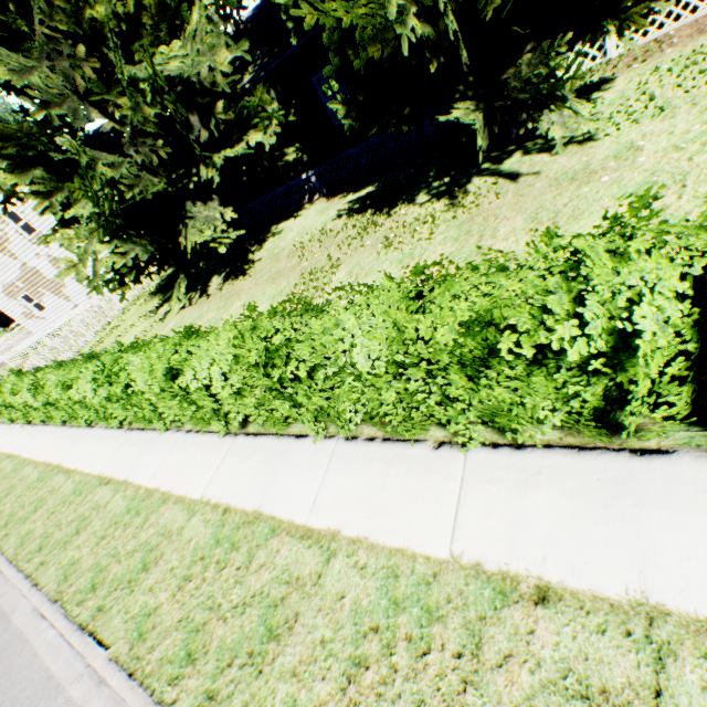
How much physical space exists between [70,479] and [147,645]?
5957 mm

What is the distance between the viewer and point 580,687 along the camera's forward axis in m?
2.28

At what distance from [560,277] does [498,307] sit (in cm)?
51

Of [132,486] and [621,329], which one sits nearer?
[621,329]

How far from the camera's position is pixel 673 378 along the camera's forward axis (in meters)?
3.10

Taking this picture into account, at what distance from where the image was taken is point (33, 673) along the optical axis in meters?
4.91

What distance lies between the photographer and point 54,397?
8688 millimetres

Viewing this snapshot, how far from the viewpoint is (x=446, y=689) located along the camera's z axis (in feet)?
8.50

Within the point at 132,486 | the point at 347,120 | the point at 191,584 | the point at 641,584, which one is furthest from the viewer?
the point at 347,120

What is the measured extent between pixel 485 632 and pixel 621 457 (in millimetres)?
1815

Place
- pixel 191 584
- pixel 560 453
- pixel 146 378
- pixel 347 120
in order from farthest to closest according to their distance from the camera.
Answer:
pixel 347 120
pixel 146 378
pixel 191 584
pixel 560 453

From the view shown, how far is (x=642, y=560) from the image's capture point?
99.9 inches

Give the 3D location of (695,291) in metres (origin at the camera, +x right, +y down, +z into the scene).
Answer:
(2.35, -0.43, 2.43)

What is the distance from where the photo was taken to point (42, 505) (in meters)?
8.12

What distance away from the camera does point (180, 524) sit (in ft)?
17.4

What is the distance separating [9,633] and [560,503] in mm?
8535

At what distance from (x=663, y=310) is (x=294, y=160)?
14.9 meters

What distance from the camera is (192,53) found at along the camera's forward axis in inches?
362

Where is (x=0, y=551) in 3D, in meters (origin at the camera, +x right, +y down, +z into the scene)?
(-7.60, 4.27, 7.61)

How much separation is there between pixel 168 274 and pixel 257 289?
43.5 ft

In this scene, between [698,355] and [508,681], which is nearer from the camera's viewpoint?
[508,681]

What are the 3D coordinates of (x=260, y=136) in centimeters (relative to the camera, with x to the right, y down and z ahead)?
(-290, -674, 1098)
